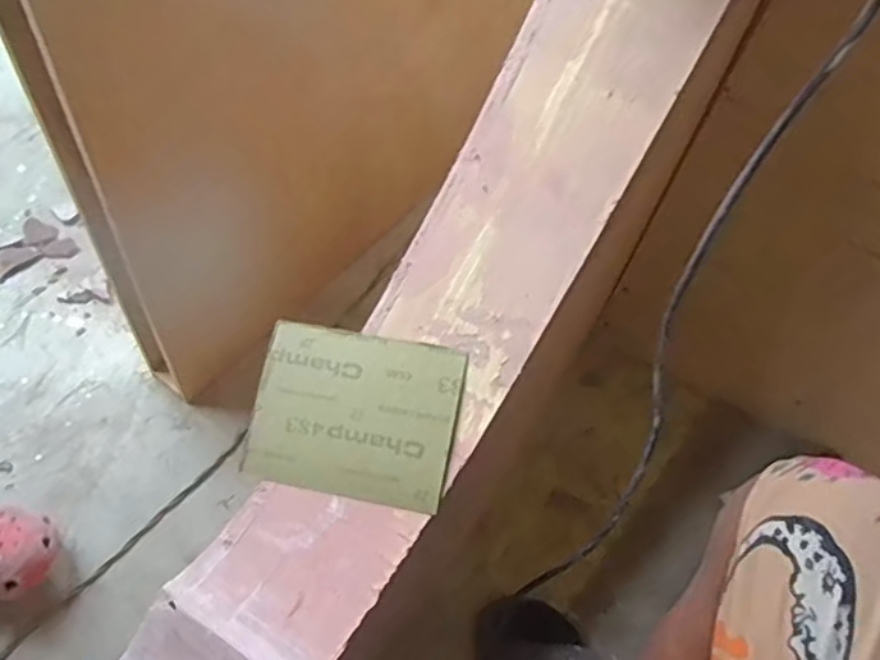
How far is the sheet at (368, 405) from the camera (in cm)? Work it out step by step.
Edges: (255, 395), (454, 435)
Real size ≈ 14.1 cm
Size in pixels = √((454 − 255)² + (435 − 395)²) = 203 px
Focal length ≈ 720 px
Depth = focal length × real size / size in pixels = 720 × 14.1 / 203 = 50.0 cm
